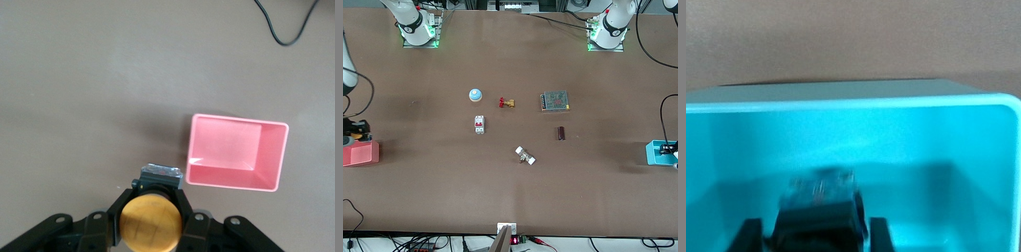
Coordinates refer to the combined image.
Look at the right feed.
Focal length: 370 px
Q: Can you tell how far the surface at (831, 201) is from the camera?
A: 14.2 centimetres
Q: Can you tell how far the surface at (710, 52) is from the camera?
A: 18.4 centimetres
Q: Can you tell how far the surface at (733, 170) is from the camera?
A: 20.1 centimetres
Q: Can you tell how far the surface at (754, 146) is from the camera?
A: 19.7 centimetres
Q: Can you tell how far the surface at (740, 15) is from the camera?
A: 17.8 centimetres
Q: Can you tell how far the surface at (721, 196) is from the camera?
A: 20.6 centimetres
